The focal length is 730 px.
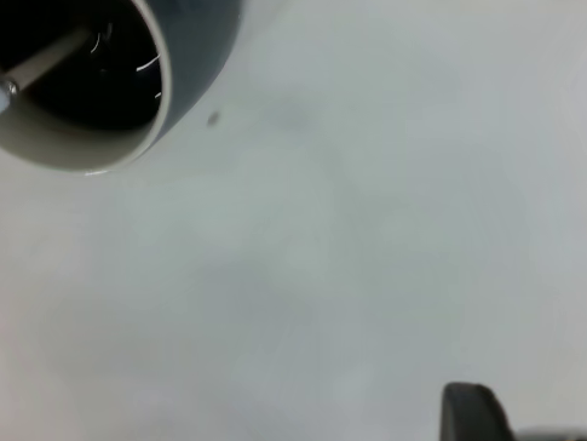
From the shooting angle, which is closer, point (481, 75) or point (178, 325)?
point (481, 75)

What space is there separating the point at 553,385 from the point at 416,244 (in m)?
0.12

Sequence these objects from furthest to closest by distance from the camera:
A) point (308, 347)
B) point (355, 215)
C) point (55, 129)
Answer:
point (308, 347) > point (355, 215) > point (55, 129)

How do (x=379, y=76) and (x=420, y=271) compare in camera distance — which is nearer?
(x=379, y=76)

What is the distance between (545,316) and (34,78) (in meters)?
0.27

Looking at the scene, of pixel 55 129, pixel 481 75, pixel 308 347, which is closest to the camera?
pixel 55 129

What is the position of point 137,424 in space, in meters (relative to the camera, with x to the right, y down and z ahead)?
(-0.097, 0.127, 0.460)

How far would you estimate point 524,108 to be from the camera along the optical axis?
12.45 inches

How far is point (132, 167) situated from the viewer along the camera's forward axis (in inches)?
14.19

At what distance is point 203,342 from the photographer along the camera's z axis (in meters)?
0.42

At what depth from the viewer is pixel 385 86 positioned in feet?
1.04

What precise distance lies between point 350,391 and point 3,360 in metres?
0.21

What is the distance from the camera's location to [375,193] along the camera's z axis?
0.35 meters

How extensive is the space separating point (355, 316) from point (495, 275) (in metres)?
0.08

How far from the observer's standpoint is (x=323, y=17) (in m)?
0.30

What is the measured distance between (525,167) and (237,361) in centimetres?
19.3

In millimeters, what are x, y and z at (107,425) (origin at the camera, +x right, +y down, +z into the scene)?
(-117, 129, 464)

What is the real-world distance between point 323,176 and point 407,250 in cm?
5.8

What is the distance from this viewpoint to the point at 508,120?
32.0 cm

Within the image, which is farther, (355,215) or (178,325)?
(178,325)

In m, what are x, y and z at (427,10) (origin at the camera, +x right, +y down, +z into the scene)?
(0.054, -0.084, 0.297)

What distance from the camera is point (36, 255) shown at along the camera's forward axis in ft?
1.30

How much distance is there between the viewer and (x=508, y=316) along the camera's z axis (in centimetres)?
37.9
